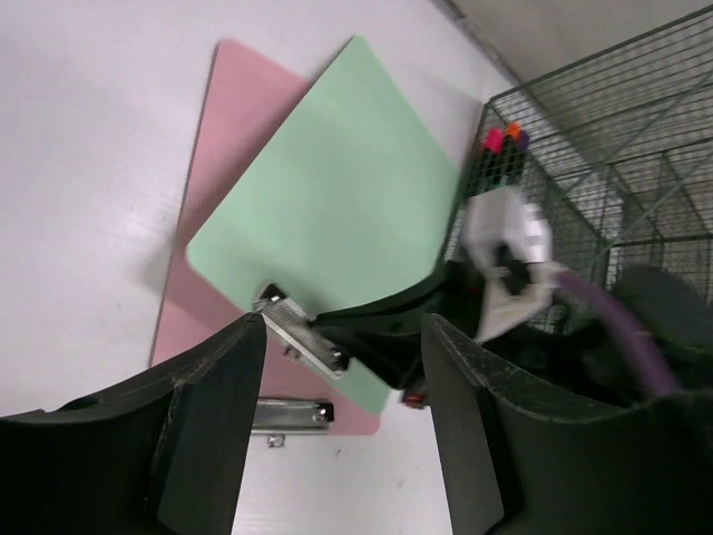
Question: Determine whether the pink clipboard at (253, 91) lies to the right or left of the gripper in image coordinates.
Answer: left

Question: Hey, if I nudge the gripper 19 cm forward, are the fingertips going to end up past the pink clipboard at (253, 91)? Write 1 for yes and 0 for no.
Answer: 0

